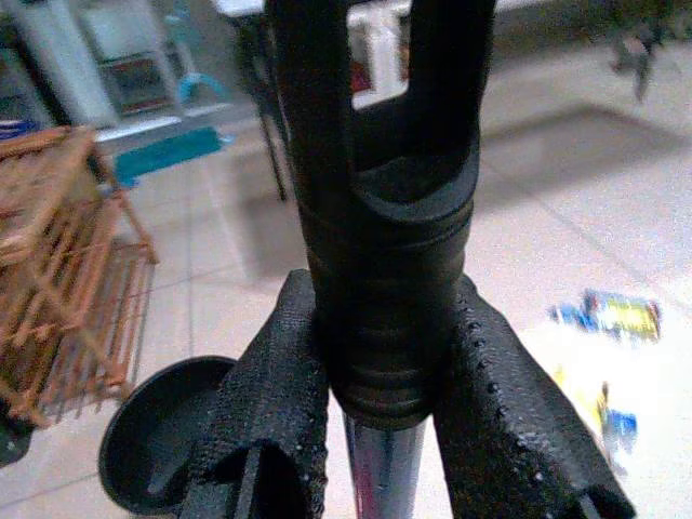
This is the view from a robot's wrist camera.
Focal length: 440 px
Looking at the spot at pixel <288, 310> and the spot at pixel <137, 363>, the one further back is the spot at pixel <137, 363>.
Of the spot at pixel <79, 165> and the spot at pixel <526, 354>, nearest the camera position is the spot at pixel <526, 354>.
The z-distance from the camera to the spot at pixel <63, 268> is 105.5 centimetres.
